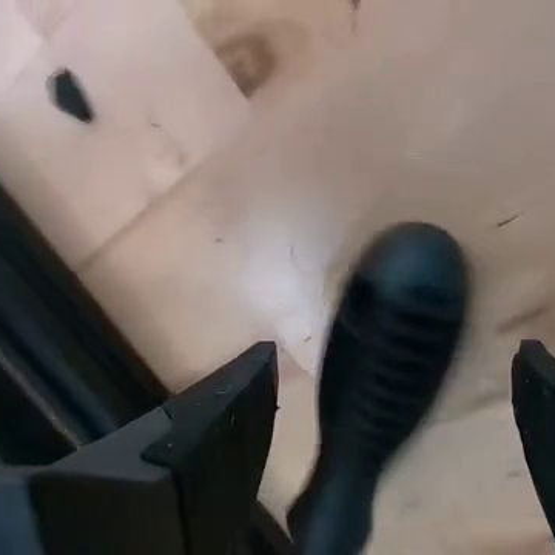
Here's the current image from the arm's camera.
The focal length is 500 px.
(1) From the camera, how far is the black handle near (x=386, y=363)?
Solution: about 4.4 inches
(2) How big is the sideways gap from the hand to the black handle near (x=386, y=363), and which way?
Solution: left by 0.1 inches
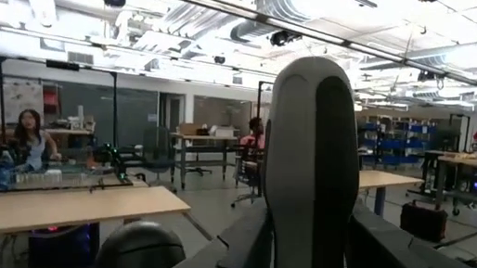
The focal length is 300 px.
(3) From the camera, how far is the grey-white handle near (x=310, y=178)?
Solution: about 3.1 inches
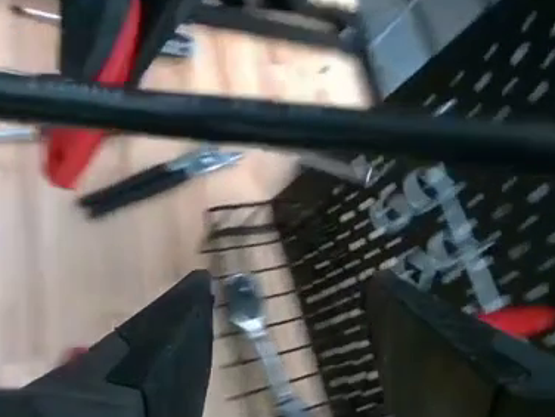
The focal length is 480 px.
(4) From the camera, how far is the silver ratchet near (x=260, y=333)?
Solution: about 17.3 inches
